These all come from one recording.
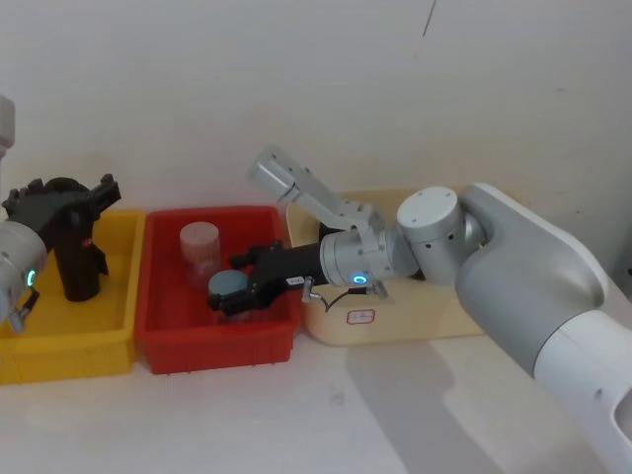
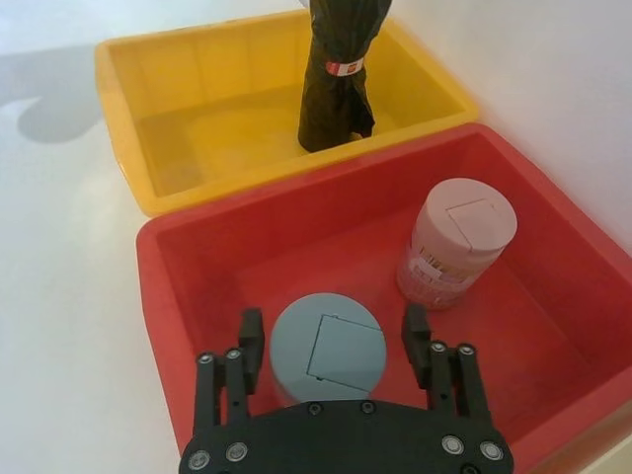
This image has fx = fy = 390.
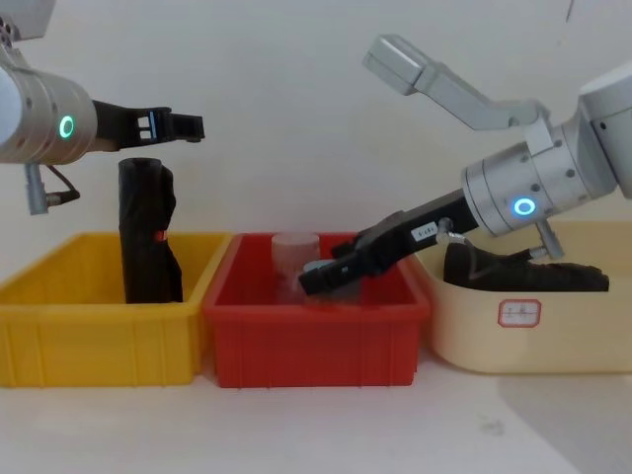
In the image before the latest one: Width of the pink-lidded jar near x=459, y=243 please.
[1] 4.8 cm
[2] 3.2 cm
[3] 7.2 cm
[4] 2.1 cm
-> [1]
